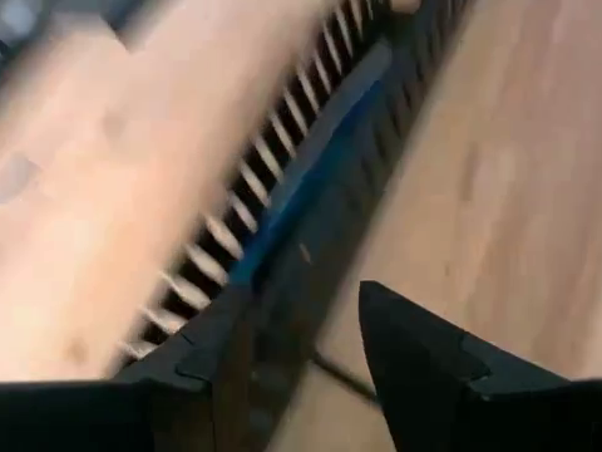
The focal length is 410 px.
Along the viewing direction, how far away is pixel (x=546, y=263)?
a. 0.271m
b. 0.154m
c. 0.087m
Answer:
b.
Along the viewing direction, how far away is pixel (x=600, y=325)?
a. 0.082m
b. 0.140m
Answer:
b.
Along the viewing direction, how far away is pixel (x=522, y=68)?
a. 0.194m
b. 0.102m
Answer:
a.
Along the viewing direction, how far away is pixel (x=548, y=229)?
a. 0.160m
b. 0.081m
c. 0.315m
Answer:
a.
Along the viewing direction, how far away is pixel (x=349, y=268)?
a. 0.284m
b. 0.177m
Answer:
b.
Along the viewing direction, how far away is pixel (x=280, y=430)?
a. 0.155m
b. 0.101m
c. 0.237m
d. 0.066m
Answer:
a.
